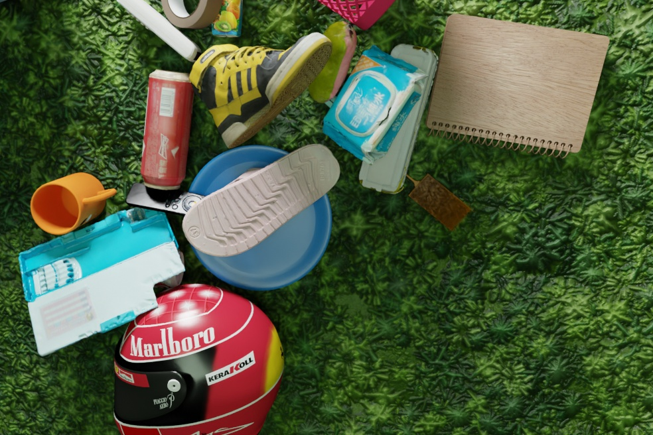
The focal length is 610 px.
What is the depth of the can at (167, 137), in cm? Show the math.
Opposite edges: (172, 71), (161, 189)
True size: about 17.4 cm
Size in the image = sqrt((172 - 161)^2 + (189 - 71)^2) = 119 px
Distance = focal length * true size / size in the image = 610 * 17.4 / 119 = 89.2 cm
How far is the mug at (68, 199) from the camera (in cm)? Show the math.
Opposite edges: (35, 223), (116, 189)
True size: about 13.2 cm
Size in the image = sqrt((116 - 35)^2 + (223 - 189)^2) = 88 px
Distance = focal length * true size / size in the image = 610 * 13.2 / 88 = 91.5 cm
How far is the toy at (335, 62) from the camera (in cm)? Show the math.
Opposite edges: (345, 21), (321, 102)
True size: about 11.4 cm
Size in the image = sqrt((345 - 321)^2 + (102 - 21)^2) = 84 px
Distance = focal length * true size / size in the image = 610 * 11.4 / 84 = 82.8 cm
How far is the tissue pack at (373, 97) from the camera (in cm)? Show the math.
Opposite edges: (401, 58), (345, 149)
True size: about 14.4 cm
Size in the image = sqrt((401 - 345)^2 + (149 - 58)^2) = 107 px
Distance = focal length * true size / size in the image = 610 * 14.4 / 107 = 82.1 cm
